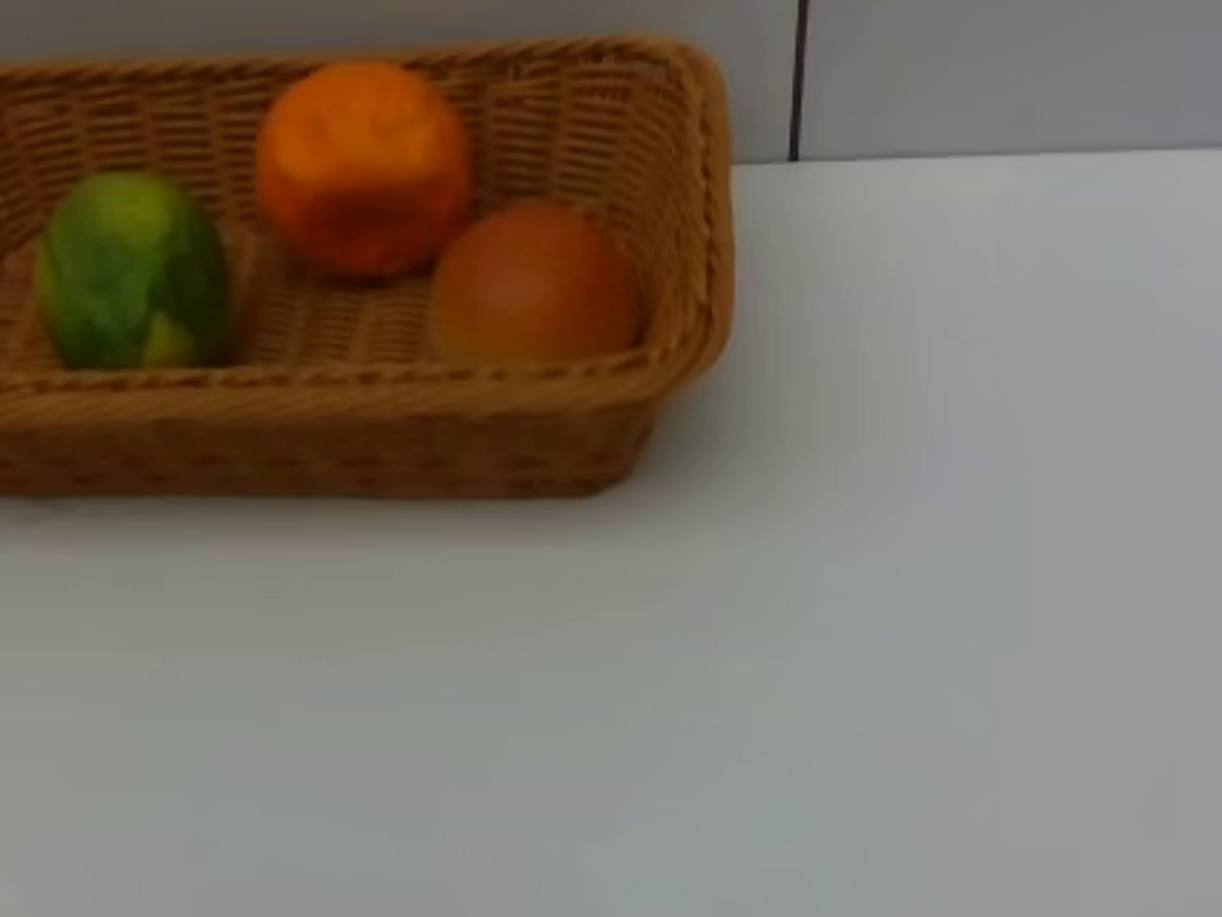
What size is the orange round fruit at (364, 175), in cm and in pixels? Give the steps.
True span: about 7.1 cm
Endpoints: (364, 61), (364, 278)
Apparent span = 278 - 61 = 217 px
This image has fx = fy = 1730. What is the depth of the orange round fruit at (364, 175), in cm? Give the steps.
Depth = focal length * true span / apparent span = 1730 * 7.1 / 217 = 56.6 cm
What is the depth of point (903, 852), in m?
0.446
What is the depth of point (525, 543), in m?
0.530
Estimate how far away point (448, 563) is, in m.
0.527
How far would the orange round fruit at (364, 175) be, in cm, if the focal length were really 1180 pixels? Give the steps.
Depth = focal length * true span / apparent span = 1180 * 7.1 / 217 = 38.6 cm
